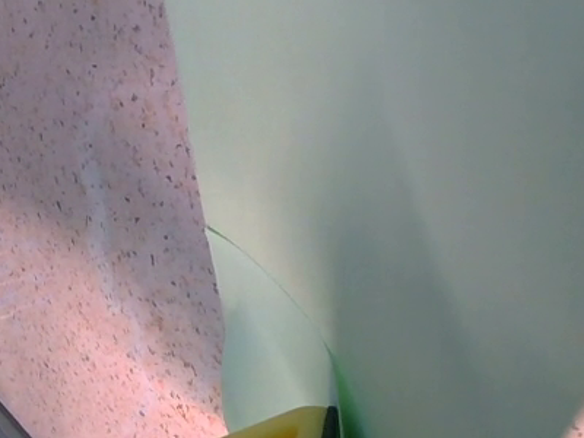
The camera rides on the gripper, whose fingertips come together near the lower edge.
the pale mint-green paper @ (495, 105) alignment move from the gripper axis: 2 centimeters right, 5 centimeters up.
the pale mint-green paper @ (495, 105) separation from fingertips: 6 centimeters.
